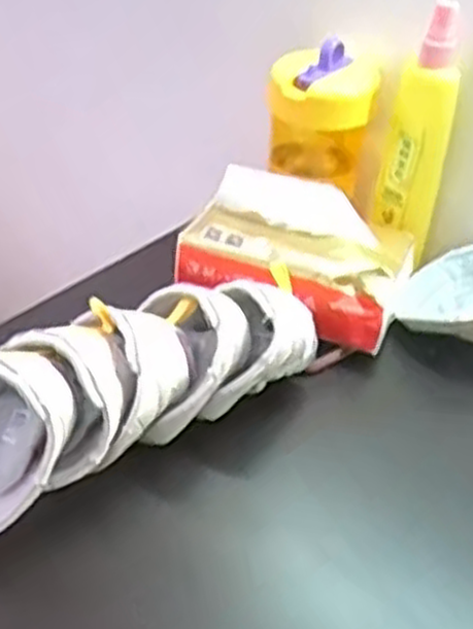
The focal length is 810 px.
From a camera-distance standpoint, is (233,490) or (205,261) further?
(205,261)

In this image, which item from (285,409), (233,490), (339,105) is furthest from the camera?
(339,105)

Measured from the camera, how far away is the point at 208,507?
474 mm

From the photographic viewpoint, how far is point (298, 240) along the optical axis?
0.591 m

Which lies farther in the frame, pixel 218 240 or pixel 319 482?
pixel 218 240

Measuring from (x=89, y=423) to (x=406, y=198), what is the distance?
308mm

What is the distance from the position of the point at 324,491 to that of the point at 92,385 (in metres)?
0.155

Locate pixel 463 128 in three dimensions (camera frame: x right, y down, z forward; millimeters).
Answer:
(163, -134, 604)

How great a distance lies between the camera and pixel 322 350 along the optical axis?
0.566m

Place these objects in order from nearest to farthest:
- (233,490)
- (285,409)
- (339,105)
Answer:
1. (233,490)
2. (285,409)
3. (339,105)

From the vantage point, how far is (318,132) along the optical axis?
0.630 m

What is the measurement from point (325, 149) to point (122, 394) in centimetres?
30.1

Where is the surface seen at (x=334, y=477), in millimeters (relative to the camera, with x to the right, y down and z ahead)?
(60, 100, 500)

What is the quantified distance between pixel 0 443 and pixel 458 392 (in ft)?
1.034

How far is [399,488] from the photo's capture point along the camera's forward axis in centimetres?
50.2

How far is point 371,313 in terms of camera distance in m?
0.564

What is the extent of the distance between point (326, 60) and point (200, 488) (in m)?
0.329

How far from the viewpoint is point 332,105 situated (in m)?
0.604

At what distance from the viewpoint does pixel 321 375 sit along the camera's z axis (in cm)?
57.0

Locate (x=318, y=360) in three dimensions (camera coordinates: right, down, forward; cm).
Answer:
(5.7, 3.3, 57.1)

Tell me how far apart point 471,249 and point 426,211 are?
0.045 m

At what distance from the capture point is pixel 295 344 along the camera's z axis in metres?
0.512

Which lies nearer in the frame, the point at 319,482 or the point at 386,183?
the point at 319,482
